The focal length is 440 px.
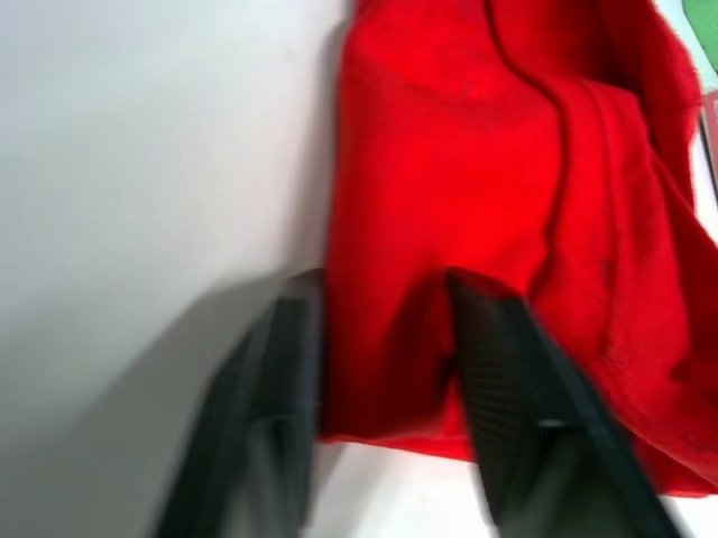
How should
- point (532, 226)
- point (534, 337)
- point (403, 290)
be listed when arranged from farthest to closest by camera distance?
point (532, 226), point (403, 290), point (534, 337)

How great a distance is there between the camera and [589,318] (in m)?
0.128

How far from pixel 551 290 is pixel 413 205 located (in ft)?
0.180

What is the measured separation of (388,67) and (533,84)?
0.068 meters

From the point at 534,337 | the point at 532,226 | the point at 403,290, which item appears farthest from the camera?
the point at 532,226

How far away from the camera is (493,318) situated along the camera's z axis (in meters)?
0.071

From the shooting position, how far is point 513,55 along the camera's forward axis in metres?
0.148

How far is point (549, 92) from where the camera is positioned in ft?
0.492

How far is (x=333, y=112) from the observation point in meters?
0.114

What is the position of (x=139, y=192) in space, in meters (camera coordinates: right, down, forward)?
(-0.042, -0.014, 0.084)

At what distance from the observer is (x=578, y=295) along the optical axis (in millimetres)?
128

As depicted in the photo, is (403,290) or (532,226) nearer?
(403,290)

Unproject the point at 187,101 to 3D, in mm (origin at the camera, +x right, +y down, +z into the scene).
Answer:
(-37, -36, 94)

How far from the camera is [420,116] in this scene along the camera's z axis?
0.106m

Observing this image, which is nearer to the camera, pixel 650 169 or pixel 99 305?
pixel 99 305

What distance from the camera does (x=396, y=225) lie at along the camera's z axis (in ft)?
0.308

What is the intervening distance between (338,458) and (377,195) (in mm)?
55

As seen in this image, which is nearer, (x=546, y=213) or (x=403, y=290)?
(x=403, y=290)

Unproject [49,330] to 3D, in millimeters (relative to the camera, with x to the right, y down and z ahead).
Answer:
(-51, 10, 71)

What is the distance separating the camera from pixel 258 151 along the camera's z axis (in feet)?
0.326

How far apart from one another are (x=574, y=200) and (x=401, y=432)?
0.098 meters

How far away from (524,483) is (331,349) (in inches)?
1.54

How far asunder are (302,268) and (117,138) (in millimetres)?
44
